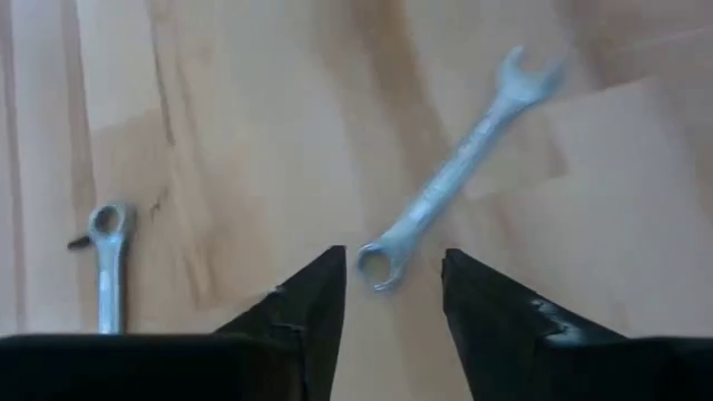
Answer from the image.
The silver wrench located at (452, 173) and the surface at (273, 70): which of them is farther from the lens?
the surface at (273, 70)
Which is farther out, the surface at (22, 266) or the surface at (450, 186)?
the surface at (22, 266)
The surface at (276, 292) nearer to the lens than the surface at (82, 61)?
yep
